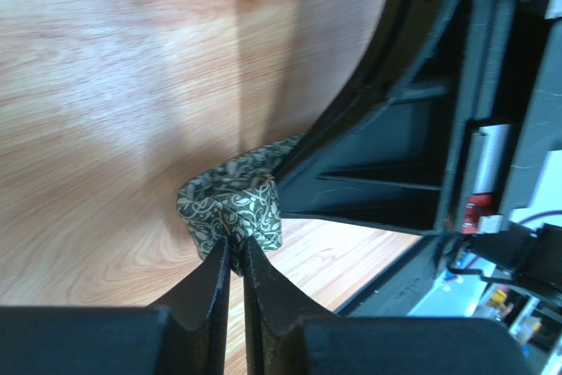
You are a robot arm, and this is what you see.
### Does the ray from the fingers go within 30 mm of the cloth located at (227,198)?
Yes.

